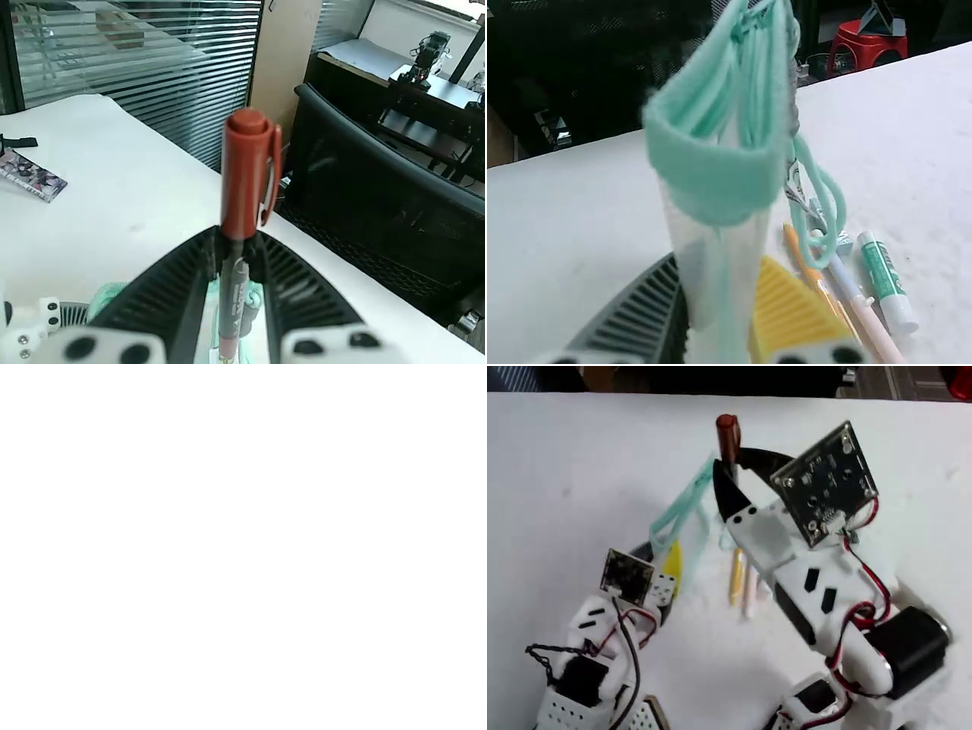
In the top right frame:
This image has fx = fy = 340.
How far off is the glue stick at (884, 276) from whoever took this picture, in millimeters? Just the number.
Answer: 253
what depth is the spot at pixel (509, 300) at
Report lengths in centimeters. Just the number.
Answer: 28.4
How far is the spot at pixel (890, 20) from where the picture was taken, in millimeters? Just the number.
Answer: 1541
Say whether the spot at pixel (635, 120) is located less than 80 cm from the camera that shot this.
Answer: Yes
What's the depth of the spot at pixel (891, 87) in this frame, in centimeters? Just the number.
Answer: 51.4
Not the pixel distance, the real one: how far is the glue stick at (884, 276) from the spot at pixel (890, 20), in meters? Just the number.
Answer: 1.632
